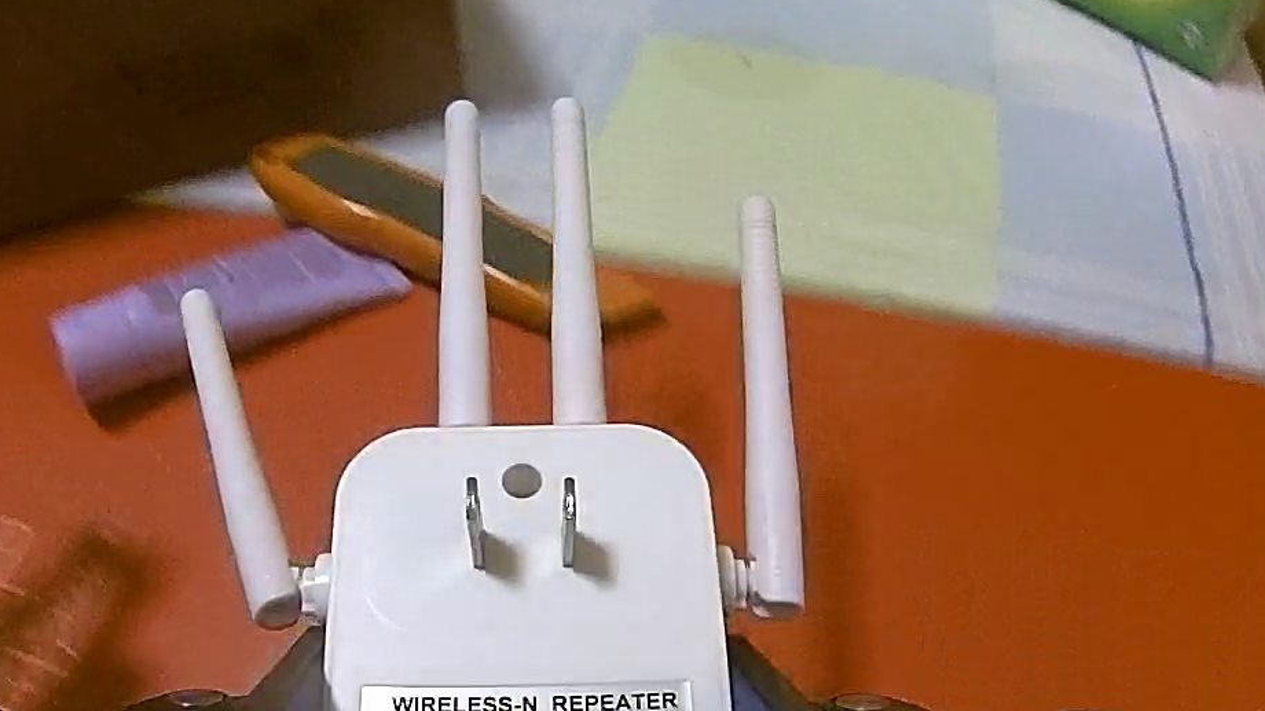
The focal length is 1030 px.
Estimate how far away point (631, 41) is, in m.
0.41
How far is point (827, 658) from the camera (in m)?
0.24
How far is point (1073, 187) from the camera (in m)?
0.34
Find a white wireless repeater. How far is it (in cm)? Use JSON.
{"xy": [517, 596], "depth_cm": 12.9}
